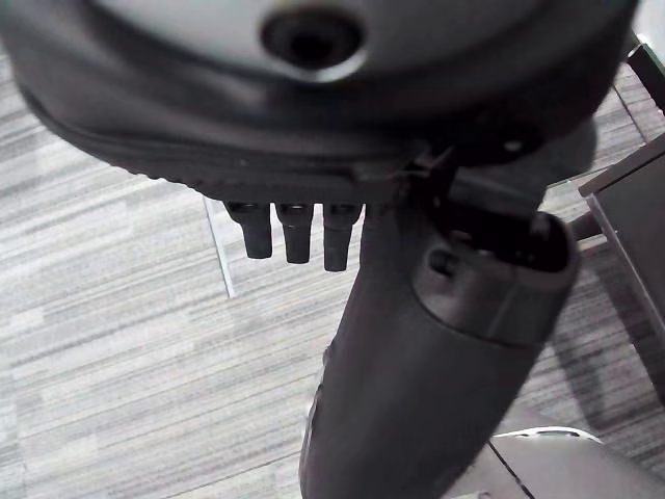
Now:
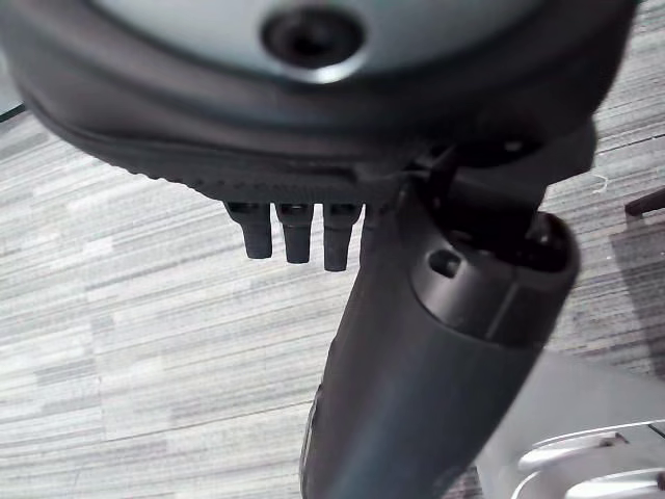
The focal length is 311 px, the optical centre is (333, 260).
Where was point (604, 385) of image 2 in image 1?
out of view
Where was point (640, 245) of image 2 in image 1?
out of view
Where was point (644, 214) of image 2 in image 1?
out of view
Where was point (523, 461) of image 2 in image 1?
out of view
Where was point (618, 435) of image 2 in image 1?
out of view
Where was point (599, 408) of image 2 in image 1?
out of view
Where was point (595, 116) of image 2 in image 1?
on the gripper
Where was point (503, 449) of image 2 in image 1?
out of view
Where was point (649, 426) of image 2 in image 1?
out of view
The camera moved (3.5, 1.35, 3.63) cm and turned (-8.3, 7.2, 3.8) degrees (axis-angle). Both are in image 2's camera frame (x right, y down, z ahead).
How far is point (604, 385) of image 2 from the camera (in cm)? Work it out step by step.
Same point in image 1: out of view, so can't triangulate
Depth by eye ≈ 72.5 cm
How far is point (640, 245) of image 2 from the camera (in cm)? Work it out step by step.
Same point in image 1: out of view, so can't triangulate
Depth by eye ≈ 78.2 cm
